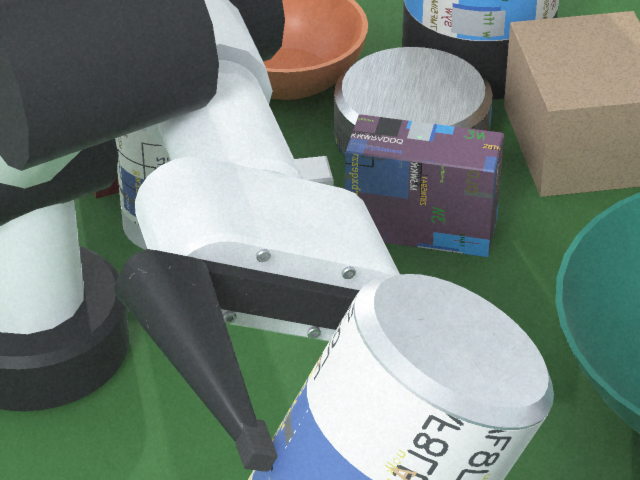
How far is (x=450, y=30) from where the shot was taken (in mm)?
1015

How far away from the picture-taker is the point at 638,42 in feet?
3.22

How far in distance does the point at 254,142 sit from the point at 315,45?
0.41m

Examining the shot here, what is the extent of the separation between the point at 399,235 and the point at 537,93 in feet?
0.34

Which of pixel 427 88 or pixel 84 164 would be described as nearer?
pixel 84 164

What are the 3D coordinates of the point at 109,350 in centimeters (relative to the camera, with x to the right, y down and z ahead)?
(-9.8, 5.1, 85.5)

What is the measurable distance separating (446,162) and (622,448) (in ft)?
0.55

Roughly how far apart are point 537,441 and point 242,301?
25.7 cm

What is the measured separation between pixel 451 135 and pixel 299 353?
13.6 cm

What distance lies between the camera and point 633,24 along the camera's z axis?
99.5 cm

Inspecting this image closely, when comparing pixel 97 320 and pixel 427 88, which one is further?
pixel 427 88

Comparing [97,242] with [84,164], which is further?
[97,242]

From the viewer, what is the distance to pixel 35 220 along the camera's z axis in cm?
80.4

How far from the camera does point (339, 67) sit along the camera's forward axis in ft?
3.32

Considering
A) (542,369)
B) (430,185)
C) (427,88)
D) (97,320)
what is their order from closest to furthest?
(542,369) → (97,320) → (430,185) → (427,88)

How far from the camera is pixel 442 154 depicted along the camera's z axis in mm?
910

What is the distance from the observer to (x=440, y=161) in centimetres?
90.6

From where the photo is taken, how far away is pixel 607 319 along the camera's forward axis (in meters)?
0.87

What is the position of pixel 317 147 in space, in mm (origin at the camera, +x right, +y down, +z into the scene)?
(-1, -50, 1007)

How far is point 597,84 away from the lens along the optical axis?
37.52 inches

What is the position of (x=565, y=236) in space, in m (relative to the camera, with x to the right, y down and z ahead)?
(0.126, -0.002, 0.949)

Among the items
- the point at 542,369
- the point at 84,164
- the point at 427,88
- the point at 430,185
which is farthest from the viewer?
the point at 427,88

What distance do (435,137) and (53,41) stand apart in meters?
0.33
